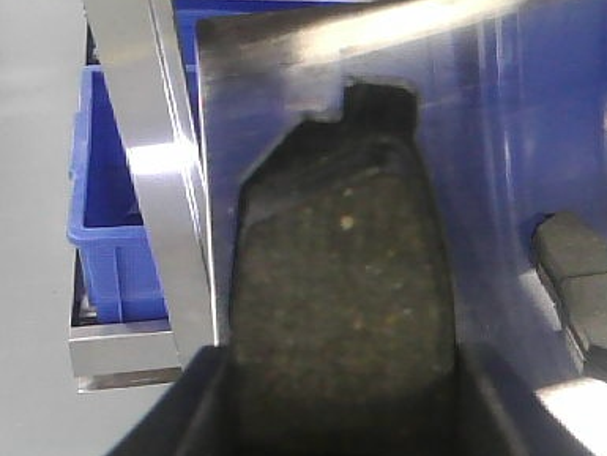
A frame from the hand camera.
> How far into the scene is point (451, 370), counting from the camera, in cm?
Somewhere near 10.8 centimeters.
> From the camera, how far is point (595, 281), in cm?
Roughly 38.9 centimeters from the viewpoint.
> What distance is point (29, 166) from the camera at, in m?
Close to 1.873 meters.
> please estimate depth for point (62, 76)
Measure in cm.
The camera is 213.8 centimeters from point (62, 76).
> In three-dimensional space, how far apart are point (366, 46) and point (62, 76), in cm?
~173.0 centimeters
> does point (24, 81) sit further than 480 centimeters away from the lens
no
